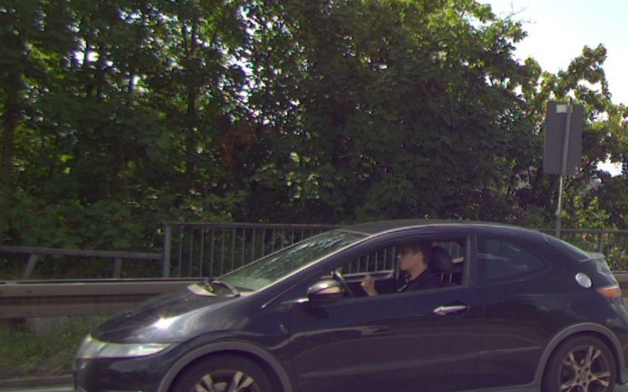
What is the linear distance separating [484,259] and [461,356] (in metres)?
0.98

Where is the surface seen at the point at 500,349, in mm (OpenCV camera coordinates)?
(1346, 1069, 5664)

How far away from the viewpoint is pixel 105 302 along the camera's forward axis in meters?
8.22

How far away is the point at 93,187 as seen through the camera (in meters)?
13.1

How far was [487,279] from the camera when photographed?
19.6ft

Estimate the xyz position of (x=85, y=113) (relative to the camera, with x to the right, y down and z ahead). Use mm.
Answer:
(-3081, -1104, 12263)

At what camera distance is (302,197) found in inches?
553

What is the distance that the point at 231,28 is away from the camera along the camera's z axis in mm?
15354

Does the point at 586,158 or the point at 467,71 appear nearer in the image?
the point at 467,71

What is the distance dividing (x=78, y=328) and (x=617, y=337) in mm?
5011

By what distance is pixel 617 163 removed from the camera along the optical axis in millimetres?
16060

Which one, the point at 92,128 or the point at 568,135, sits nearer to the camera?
the point at 568,135

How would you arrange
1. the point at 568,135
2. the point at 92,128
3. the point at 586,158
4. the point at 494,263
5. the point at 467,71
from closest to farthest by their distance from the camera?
1. the point at 494,263
2. the point at 568,135
3. the point at 92,128
4. the point at 467,71
5. the point at 586,158

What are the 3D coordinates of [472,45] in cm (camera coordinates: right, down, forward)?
(262, -240, 1312)

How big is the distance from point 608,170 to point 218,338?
51.4ft

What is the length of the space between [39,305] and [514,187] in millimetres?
12145

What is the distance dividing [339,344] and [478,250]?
1483mm

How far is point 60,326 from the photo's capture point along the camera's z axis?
27.3 ft

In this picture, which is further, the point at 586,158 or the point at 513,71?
the point at 586,158

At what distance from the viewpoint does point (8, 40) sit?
39.5ft

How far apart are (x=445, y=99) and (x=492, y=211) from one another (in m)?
3.03

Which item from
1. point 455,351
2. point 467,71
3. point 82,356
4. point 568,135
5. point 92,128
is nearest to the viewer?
point 455,351

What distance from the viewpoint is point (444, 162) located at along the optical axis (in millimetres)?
12995
